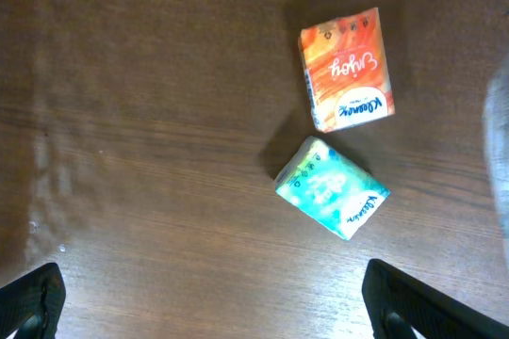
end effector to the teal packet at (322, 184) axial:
13.6cm
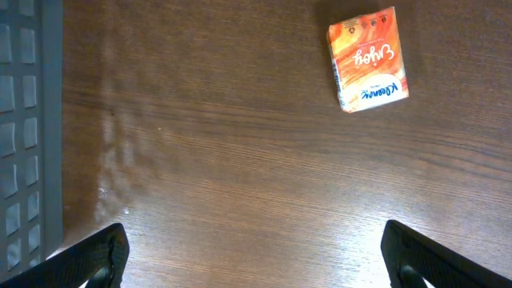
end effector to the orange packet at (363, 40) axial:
15.7cm
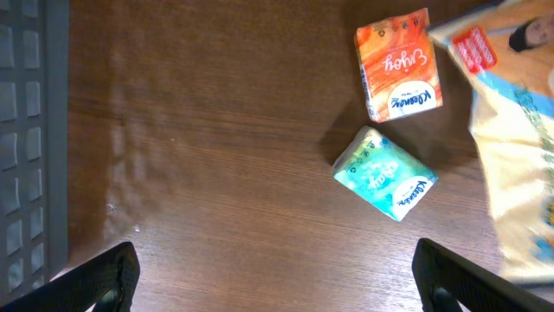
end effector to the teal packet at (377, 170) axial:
13.6cm
